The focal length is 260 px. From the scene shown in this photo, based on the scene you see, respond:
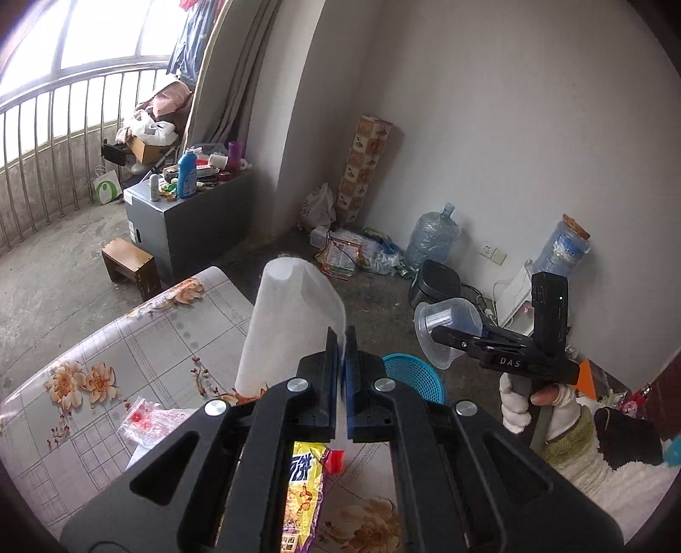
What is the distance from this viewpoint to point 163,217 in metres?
0.79

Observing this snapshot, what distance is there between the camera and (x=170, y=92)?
97.9 cm

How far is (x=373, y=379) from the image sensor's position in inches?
3.31

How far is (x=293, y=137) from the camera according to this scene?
1196 millimetres

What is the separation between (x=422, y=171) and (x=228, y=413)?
170.1 centimetres

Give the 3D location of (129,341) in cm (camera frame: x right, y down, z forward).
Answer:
(-37.0, 12.3, 32.9)

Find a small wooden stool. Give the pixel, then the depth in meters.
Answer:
[132, 264], 0.813 meters

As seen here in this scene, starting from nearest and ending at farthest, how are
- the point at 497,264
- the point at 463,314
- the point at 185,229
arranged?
the point at 463,314, the point at 185,229, the point at 497,264

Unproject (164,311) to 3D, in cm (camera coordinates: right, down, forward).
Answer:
(-33.2, 7.5, 40.1)

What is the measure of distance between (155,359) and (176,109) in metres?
1.44

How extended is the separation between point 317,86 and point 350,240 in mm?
899

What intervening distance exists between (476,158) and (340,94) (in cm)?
90.1

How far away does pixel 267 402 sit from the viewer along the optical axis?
69 mm

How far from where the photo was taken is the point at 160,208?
0.79m

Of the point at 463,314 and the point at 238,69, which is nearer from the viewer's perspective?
the point at 463,314

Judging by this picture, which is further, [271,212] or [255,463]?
[271,212]

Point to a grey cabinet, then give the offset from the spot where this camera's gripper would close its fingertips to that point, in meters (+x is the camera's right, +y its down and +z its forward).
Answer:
[200, 213], offset (-0.608, -0.281, 0.854)

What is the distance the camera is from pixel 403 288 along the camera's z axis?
1.50 meters

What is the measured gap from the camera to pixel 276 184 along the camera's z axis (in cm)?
131.6

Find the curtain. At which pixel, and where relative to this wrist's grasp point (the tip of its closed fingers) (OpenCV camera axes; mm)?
[221, 98], offset (-636, -943, 918)

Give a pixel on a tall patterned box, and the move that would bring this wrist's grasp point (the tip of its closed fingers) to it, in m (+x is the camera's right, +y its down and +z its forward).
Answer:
(364, 166), offset (0.131, -0.657, 1.341)
